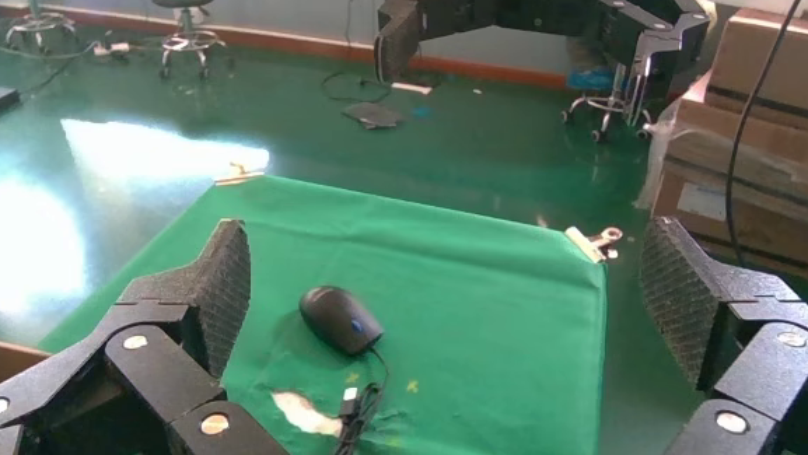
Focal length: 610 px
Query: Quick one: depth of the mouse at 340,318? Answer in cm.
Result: ~65.8cm.
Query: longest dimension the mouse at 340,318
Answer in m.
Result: ~0.095m.
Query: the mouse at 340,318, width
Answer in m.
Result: ~0.059m.
